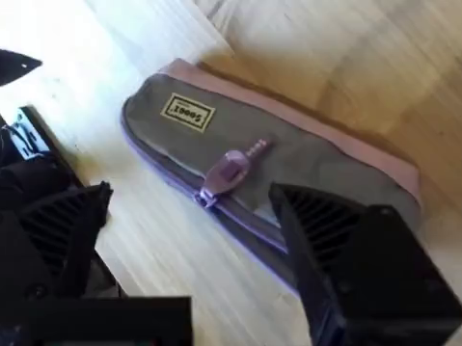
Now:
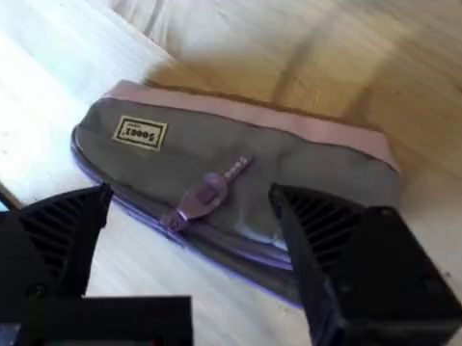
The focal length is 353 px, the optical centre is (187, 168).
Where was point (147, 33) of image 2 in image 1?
[209, 17]
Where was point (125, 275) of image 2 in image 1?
[145, 231]
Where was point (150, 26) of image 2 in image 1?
[214, 11]
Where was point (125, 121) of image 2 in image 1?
[175, 99]
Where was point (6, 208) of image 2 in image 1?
[46, 147]
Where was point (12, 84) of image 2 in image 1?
[71, 35]
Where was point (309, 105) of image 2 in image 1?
[350, 122]
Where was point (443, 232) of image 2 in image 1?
[445, 265]
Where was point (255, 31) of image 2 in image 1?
[315, 39]
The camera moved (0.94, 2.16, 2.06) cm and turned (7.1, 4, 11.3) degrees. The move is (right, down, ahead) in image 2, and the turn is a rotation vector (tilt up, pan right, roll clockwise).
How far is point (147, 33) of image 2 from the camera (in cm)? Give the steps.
Match in image 1: (209, 17)
Lens distortion: small
With the camera's turn undone = (209, 17) rotated by (-7.1, -4, -11.3) degrees = (159, 67)
Shift in y = 67 - 33 = 34 px
Pixels from centre = 67 - 168 = -101 px
Depth = (focal length × move down - pixels from centre × move ahead) / shift = (353 × 2.16 - (-101) × 2.06) / 34 = (762.48 - (-208.06)) / 34 = 970.54 / 34 = 28.5 cm
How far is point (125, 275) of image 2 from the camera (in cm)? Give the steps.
Match in image 1: (145, 231)
Lens distortion: small
With the camera's turn undone = (145, 231) rotated by (-7.1, -4, -11.3) degrees = (136, 288)
Shift in y = 288 - 275 = 13 px
Pixels from centre = 288 - 168 = 120 px
Depth = (focal length × move down - pixels from centre × move ahead) / shift = (353 × 2.16 - 120 × 2.06) / 13 = (762.48 - 247.2) / 13 = 515.28 / 13 = 39.6 cm
